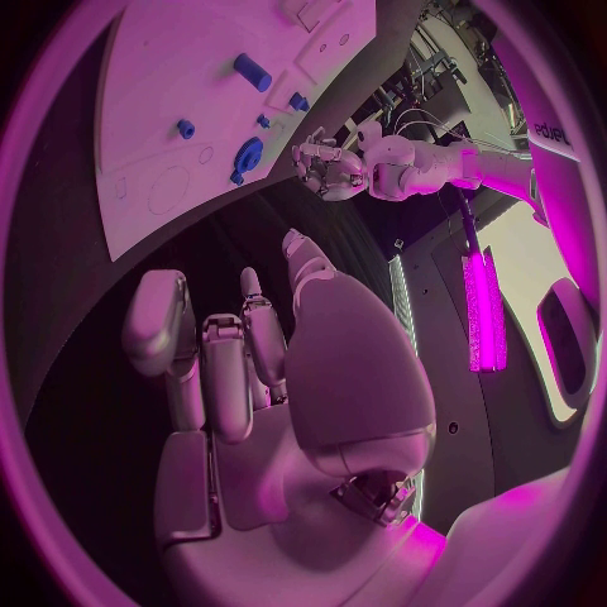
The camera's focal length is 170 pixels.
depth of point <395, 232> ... 267.3 centimeters
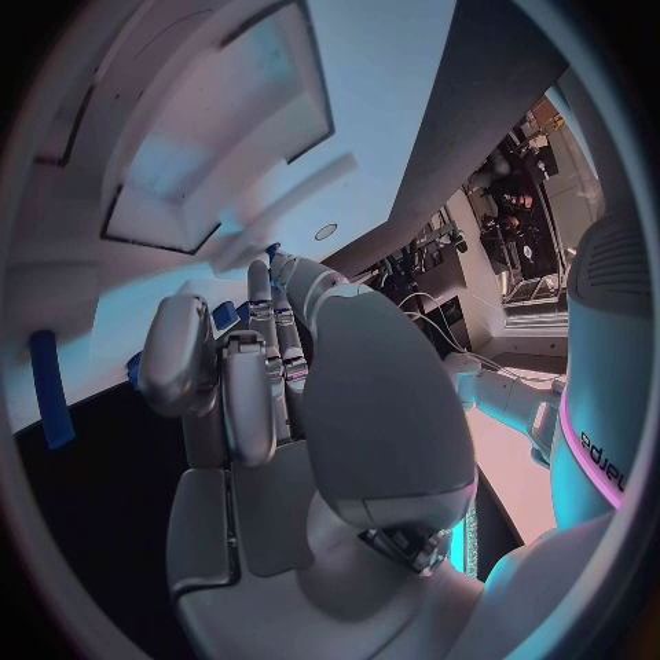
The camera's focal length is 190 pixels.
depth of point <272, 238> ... 12.0 centimeters
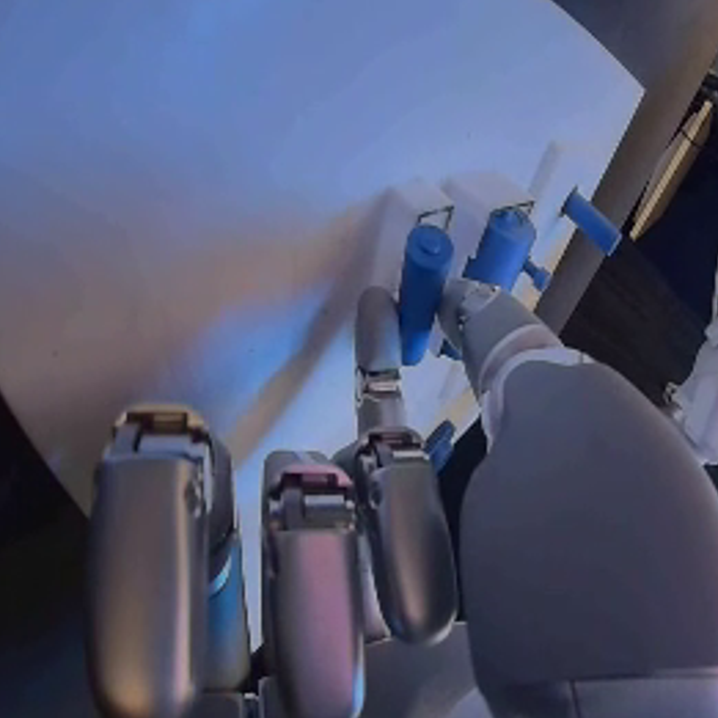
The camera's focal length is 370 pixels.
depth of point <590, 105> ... 17.4 centimeters
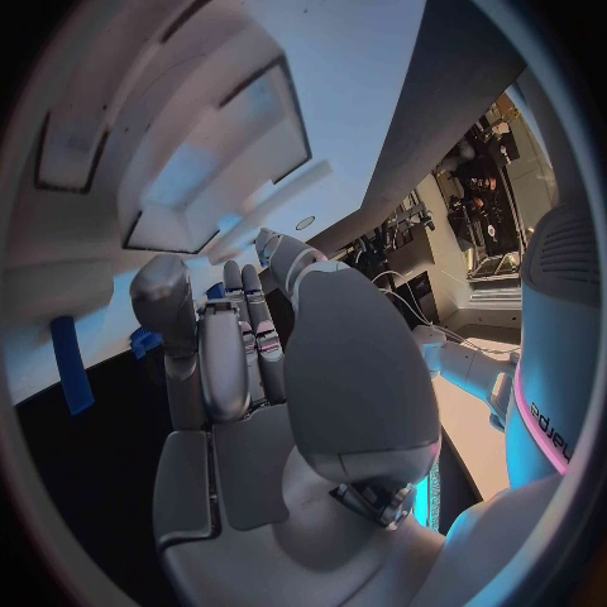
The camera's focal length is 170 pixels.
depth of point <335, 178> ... 12.5 centimeters
